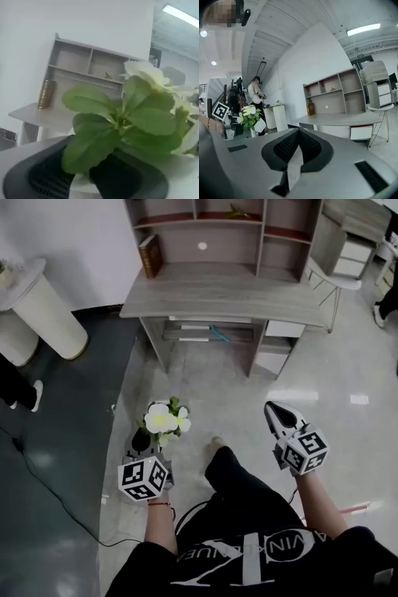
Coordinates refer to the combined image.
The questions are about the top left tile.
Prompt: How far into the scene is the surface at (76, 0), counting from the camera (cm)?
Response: 96 cm

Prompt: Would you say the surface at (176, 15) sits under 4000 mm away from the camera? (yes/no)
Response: yes

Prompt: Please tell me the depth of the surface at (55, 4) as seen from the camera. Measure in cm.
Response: 93 cm

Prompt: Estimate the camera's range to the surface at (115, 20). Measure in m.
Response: 1.06 m

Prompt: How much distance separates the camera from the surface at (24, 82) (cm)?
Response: 98 cm

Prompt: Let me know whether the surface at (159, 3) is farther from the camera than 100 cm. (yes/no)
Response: yes

